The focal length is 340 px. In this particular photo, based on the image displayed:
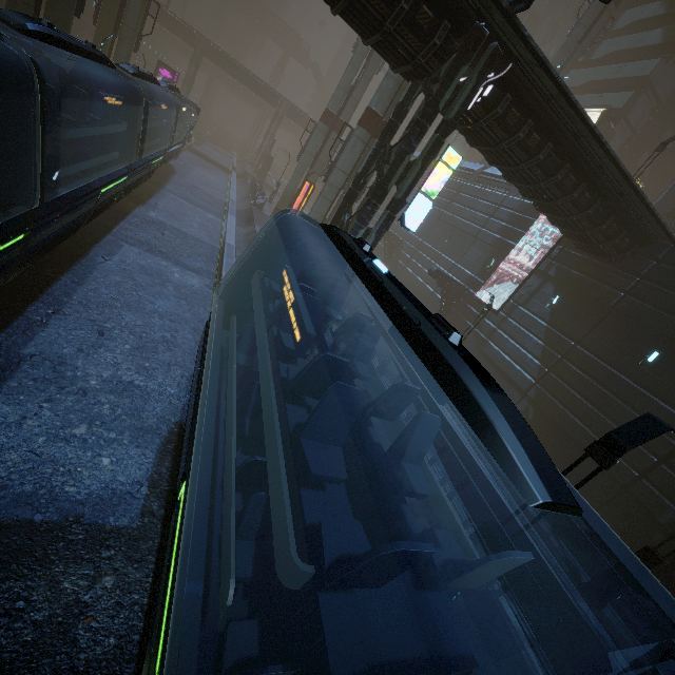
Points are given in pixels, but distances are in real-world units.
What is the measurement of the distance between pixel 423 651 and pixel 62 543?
5.93 m

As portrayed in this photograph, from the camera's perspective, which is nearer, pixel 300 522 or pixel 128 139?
pixel 300 522

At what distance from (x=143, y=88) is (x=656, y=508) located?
31504 mm

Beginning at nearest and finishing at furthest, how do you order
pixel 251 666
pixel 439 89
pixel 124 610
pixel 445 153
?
pixel 251 666
pixel 124 610
pixel 439 89
pixel 445 153

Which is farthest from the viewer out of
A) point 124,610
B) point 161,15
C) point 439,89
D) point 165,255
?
point 161,15

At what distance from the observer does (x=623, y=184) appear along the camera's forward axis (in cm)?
1405

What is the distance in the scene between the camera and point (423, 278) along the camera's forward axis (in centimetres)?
3023

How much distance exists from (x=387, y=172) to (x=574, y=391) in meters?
14.2

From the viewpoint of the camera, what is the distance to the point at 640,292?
16125mm

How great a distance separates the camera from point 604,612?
10414mm

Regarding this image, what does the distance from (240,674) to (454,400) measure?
2.96 m

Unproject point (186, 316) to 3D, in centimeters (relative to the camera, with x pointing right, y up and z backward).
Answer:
(-574, 78, -1280)

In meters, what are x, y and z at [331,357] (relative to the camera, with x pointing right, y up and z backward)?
(-0.07, -0.22, -3.85)

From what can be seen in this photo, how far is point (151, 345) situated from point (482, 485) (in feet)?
41.1

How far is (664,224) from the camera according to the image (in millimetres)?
14883

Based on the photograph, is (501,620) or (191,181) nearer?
(501,620)

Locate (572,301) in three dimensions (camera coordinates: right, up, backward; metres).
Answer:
(13.12, 2.03, -18.88)

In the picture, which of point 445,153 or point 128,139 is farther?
point 128,139

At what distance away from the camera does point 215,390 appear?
215 inches

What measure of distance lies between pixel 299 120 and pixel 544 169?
55.0 metres

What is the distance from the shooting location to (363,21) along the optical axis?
10406mm

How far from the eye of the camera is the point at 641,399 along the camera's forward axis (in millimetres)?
14719

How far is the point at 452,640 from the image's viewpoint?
2.90 metres
